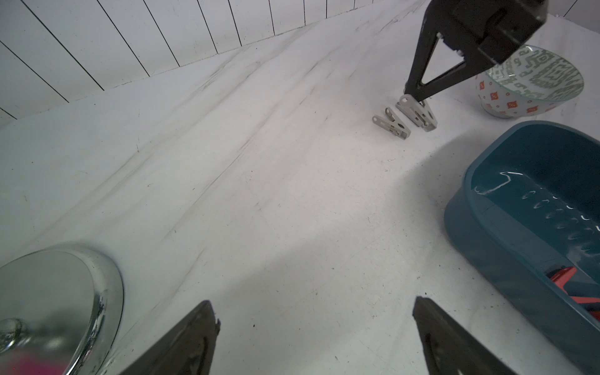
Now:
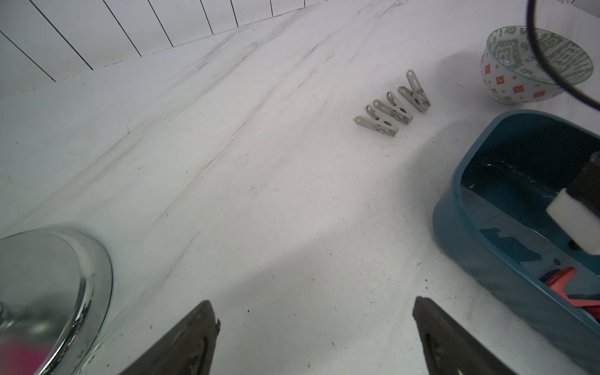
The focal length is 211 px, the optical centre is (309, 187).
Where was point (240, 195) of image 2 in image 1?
[245, 211]
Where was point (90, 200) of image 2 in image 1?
[101, 218]
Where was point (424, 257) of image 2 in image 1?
[424, 270]
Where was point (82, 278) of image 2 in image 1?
[96, 295]
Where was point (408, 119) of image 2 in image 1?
[406, 134]
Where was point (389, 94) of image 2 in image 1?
[387, 110]
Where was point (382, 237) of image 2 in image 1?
[383, 251]
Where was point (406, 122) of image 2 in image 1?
[404, 137]
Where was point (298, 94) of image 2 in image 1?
[299, 111]
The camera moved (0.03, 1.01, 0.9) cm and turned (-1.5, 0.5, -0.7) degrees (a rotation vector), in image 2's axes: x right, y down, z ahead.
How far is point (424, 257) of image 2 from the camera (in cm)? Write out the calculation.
In image 1: (424, 270)
Lens distortion: small
With the camera's turn undone = (424, 270) rotated by (1.5, -0.5, 0.7) degrees = (420, 265)
Shift in y = 265 − 257 = 8 px, too small to triangulate
Depth by eye ≈ 20.4 cm
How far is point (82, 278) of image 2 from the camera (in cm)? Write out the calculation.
In image 1: (96, 295)
Lens distortion: small, but non-square pixels can throw off triangulation
Depth by eye ≈ 17.7 cm
